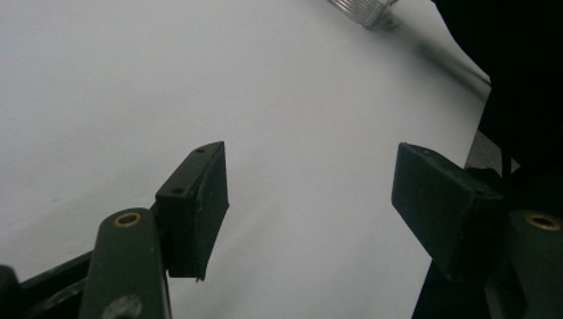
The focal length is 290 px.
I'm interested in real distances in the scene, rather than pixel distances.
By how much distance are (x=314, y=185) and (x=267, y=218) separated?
0.04 meters

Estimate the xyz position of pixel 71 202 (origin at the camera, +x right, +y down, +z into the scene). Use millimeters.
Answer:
(-105, 21, 143)

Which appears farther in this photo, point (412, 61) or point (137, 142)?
point (412, 61)

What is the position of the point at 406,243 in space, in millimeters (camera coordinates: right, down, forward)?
(87, 58, 200)

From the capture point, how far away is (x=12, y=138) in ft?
0.49

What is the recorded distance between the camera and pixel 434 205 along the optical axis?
8.4 cm

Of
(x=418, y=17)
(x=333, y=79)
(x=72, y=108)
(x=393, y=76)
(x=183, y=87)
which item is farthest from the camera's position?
(x=418, y=17)

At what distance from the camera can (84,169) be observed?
154mm

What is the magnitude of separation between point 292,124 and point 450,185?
15.6 centimetres

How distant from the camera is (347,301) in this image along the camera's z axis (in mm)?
164

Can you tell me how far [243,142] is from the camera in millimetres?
199

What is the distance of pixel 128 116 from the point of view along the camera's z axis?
180 mm

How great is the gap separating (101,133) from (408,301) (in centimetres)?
21.0

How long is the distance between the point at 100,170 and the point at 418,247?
20.8 centimetres

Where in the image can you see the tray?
(361,9)

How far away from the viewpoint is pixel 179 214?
71mm

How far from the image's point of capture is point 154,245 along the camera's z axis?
62 mm

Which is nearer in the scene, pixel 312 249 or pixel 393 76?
pixel 312 249
